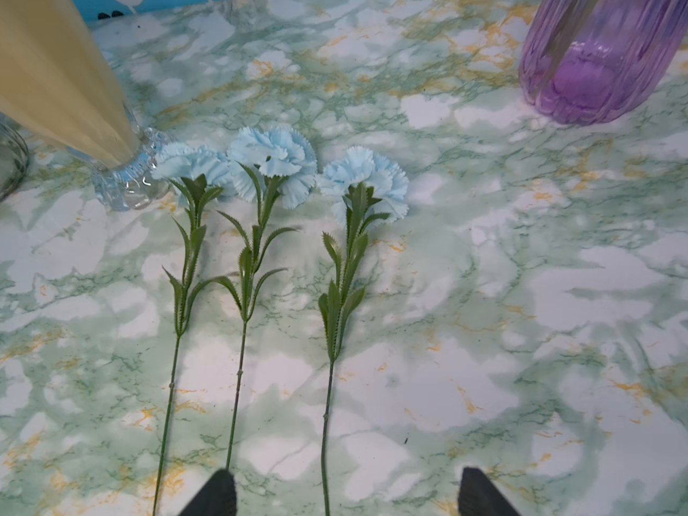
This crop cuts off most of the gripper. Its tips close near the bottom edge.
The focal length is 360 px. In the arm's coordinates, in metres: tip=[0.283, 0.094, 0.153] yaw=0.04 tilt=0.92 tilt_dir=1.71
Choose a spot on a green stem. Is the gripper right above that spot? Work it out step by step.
Green stem: at (177, 336)
Where the gripper would land: (370, 480)
Offset right in the image ≈ -0.147 m
Offset up in the image ≈ 0.092 m
Image right, in the arm's axes = (cos(yaw), sin(yaw)) = (cos(0.04), sin(0.04)) = (0.999, 0.040)
Image up, in the arm's axes = (-sin(yaw), cos(yaw)) = (-0.040, 0.999)
Move = offset right · image right + offset up · image up = -0.147 · (0.999, 0.040) + 0.092 · (-0.040, 0.999) = (-0.151, 0.086) m
Goal = tip + move = (0.283, 0.094) + (-0.151, 0.086) = (0.132, 0.180) m
Distance to move = √((-0.151)² + 0.086²) = 0.174 m
Lined up (within 0.02 m)? 0.174 ≥ 0.02, so no
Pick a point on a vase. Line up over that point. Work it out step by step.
Vase: at (628, 34)
Where the gripper would land: (370, 480)
Offset right in the image ≈ 0.196 m
Offset up in the image ≈ 0.265 m
Image right, in the arm's axes = (cos(yaw), sin(yaw)) = (cos(0.04), sin(0.04)) = (0.999, 0.040)
Image up, in the arm's axes = (-sin(yaw), cos(yaw)) = (-0.040, 0.999)
Move = offset right · image right + offset up · image up = 0.196 · (0.999, 0.040) + 0.265 · (-0.040, 0.999) = (0.185, 0.273) m
Goal = tip + move = (0.283, 0.094) + (0.185, 0.273) = (0.468, 0.367) m
Distance to move = √(0.185² + 0.273²) = 0.330 m
Lined up before moving (within 0.02 m)? 0.330 ≥ 0.02, so no
